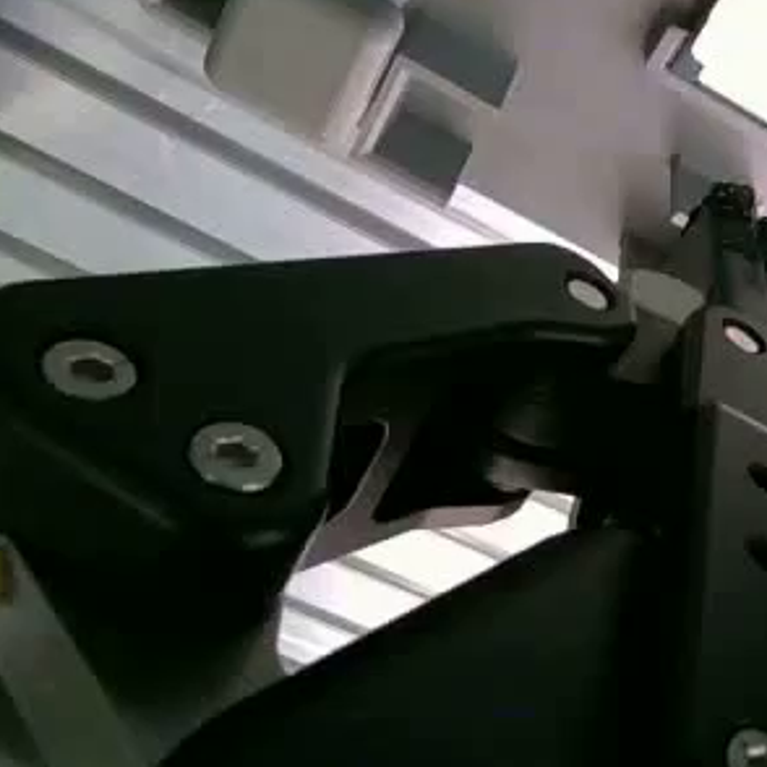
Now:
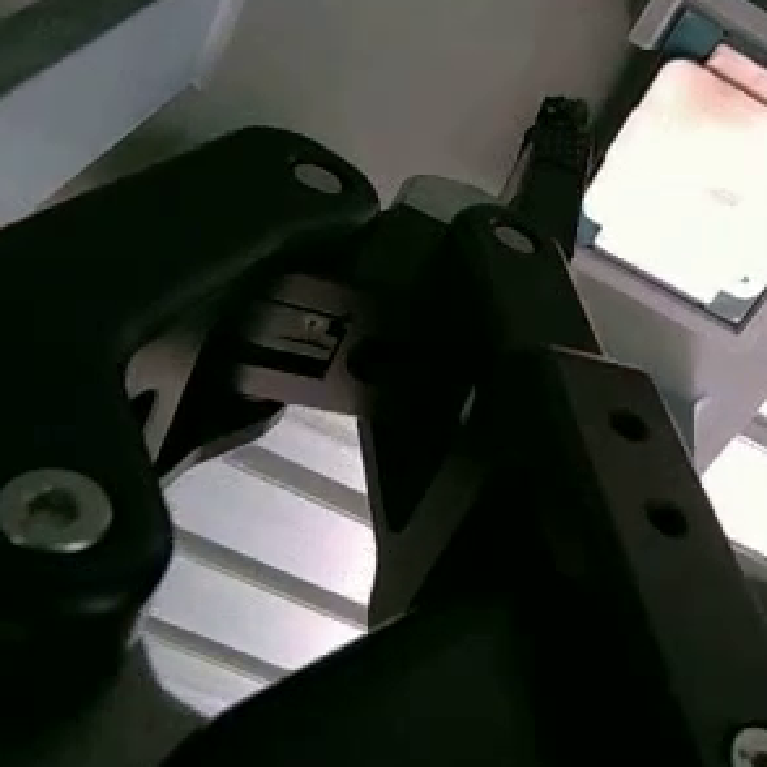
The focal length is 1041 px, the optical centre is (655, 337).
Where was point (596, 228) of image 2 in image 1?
[699, 66]
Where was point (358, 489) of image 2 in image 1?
hidden
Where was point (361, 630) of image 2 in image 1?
hidden
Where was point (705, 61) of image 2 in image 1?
out of view
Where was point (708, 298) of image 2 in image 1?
out of view
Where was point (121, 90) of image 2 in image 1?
out of view
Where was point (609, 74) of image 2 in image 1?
out of view
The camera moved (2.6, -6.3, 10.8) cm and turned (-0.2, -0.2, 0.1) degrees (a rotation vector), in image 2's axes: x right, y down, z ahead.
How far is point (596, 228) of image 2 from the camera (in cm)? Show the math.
Match in image 1: (699, 66)
Lens distortion: small
With the camera's turn undone = (699, 66) rotated by (0.2, 0.2, -0.1) degrees = (702, 62)
Disparity in y = 62 - 228 = -166 px
Pixels from centre = 62 - 337 = -275 px
Depth = (focal length * move down - pixels from centre * move ahead) / disparity = (1041 * (-6.3) - (-275) * 10.8) / (-166) = (-6558.3 - (-2970)) / (-166) = -3588.3 / (-166) = 21.6 cm
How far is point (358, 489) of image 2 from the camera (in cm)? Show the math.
Match in image 1: hidden, so can't triangulate
Estimated depth ~ 27.8 cm
